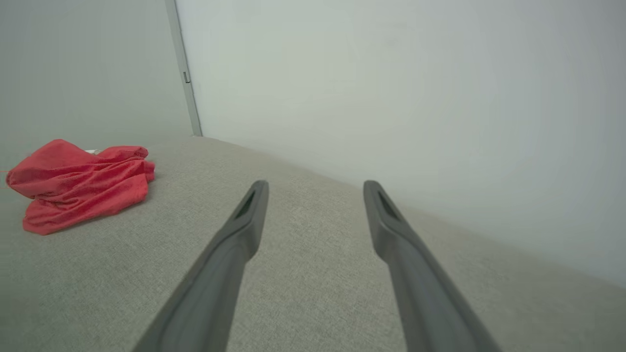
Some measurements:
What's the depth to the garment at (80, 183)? 338 millimetres.
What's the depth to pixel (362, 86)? 526 millimetres.
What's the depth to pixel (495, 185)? 462 millimetres.
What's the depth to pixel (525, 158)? 419 millimetres.
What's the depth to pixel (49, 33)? 495 millimetres.
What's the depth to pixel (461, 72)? 423 millimetres.
